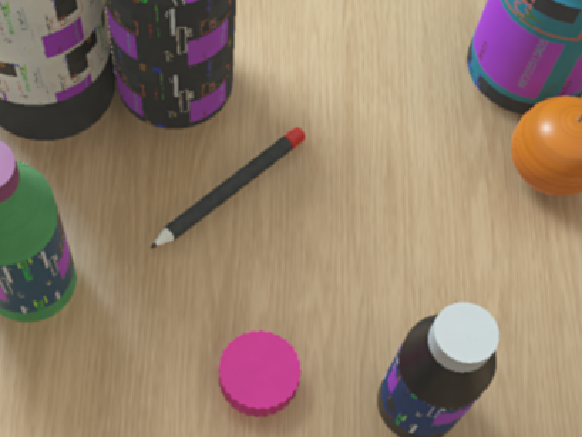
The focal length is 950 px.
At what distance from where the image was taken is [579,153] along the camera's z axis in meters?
0.570

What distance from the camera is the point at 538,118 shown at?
1.910ft

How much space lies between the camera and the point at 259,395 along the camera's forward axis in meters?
0.520

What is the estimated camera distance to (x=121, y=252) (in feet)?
1.878

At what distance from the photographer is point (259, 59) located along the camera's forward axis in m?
0.647

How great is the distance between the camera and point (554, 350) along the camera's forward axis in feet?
1.853

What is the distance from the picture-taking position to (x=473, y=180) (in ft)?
2.020

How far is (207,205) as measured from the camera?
1.906ft
